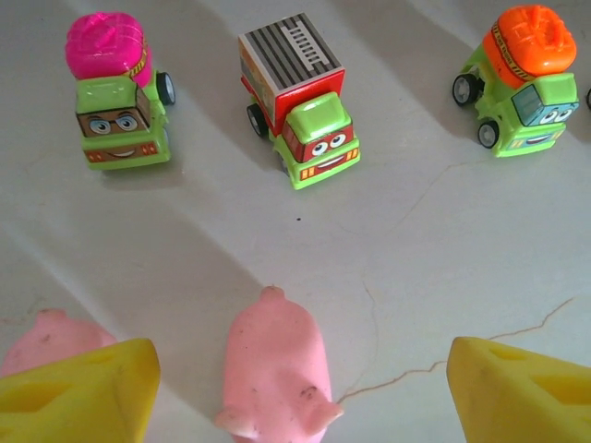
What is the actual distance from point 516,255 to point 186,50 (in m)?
0.163

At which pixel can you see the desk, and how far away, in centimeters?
(416, 259), 13.5 centimeters

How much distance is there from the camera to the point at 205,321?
4.88 inches

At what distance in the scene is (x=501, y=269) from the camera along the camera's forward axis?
0.443 ft

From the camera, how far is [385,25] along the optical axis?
174 mm

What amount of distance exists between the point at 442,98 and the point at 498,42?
0.031m

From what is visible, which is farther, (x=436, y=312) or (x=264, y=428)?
(x=436, y=312)

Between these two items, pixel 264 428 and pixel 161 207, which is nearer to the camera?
pixel 264 428

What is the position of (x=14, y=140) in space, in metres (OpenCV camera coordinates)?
(-0.113, -0.032, 0.144)

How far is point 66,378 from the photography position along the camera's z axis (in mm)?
72

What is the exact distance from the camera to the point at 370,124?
6.07 inches

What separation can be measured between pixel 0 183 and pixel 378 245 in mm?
146

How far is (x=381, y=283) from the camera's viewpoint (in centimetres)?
13.1

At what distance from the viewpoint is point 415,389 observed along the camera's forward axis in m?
0.120

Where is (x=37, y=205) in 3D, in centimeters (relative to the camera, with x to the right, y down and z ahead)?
(-9.7, -0.6, 13.5)

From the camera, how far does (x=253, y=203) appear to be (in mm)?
139

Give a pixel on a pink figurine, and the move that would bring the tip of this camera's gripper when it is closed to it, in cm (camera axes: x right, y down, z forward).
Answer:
[274,370], offset (-0.7, 0.5, 0.4)

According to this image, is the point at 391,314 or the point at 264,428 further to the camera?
the point at 391,314

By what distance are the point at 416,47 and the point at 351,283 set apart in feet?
0.386
